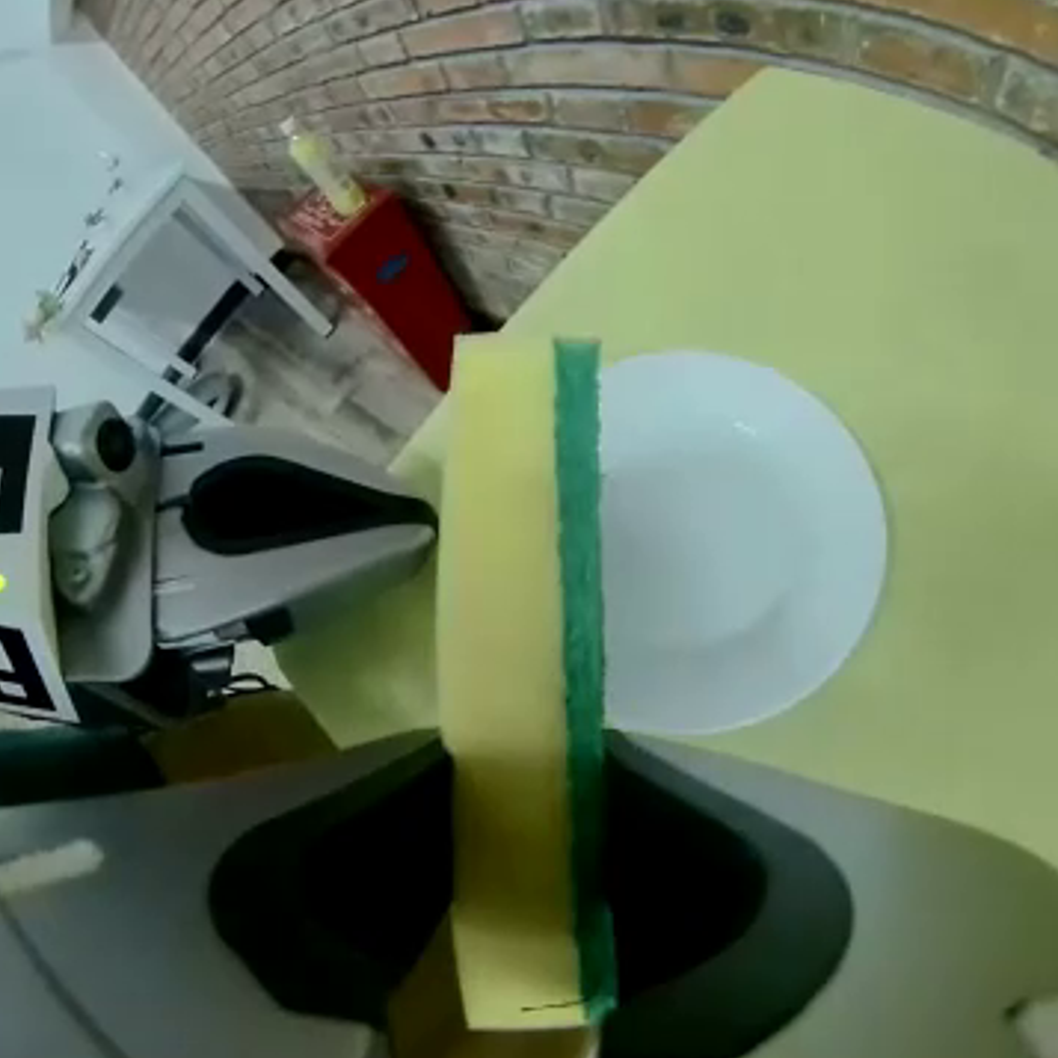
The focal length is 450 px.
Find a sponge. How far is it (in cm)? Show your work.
Pixel: (520, 558)
Endpoints: (440, 685), (603, 680)
Size in the image = sqrt((603 - 440)**2 + (685 - 680)**2) = 163 px
Real size ~ 3.3 cm
Depth = focal length * real size / size in the image = 450 * 3.3 / 163 = 9.1 cm
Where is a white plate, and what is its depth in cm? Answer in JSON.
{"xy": [742, 511], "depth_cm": 16.6}
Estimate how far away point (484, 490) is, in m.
0.096
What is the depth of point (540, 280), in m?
0.863
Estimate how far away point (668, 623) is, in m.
0.159
